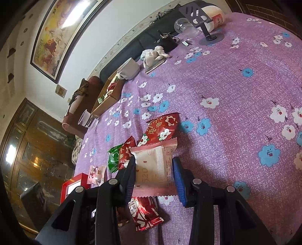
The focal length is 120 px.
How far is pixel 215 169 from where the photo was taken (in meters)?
0.105

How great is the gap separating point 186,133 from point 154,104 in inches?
4.27

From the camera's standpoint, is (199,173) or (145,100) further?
(145,100)

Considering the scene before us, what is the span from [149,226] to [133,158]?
0.088m

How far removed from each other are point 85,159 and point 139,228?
0.353 m

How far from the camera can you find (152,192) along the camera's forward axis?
0.103 meters

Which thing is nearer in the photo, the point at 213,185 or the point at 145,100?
the point at 213,185

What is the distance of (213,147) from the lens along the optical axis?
11.8cm

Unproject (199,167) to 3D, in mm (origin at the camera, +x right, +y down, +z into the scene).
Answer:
(52, 42, 119)

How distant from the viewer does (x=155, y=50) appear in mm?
324

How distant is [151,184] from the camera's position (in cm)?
10.0

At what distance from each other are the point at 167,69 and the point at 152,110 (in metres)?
0.139

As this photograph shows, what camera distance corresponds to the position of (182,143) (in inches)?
5.87

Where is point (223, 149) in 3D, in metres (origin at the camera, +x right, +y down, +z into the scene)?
(0.076, 0.021, 0.109)

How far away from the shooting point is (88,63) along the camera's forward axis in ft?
4.672

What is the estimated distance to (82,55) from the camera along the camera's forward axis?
128.2cm

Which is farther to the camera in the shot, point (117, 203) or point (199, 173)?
point (199, 173)

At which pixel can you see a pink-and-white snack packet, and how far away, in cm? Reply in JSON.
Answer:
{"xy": [156, 167], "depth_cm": 10.6}
